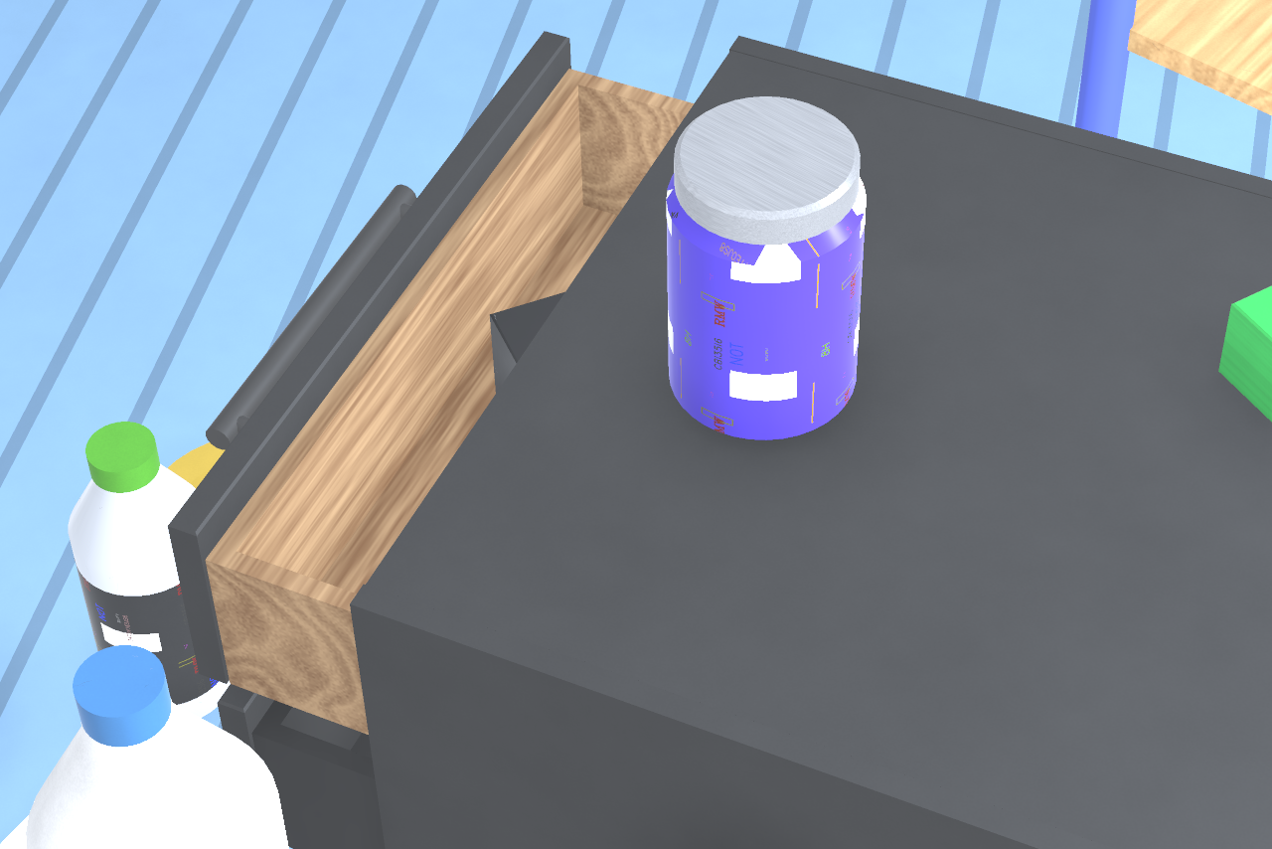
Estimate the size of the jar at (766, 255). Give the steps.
Real size ≈ 12.1 cm
Endpoints: (766, 96), (766, 439)
Size in the image = 439 - 96 = 343 px
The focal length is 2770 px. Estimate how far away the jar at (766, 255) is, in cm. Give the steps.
Depth = focal length * real size / size in the image = 2770 * 12.1 / 343 = 97.7 cm
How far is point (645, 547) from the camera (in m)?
0.95
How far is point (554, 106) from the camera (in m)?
1.15
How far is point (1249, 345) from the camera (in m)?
0.98
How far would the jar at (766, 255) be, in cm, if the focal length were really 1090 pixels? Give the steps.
Depth = focal length * real size / size in the image = 1090 * 12.1 / 343 = 38.5 cm
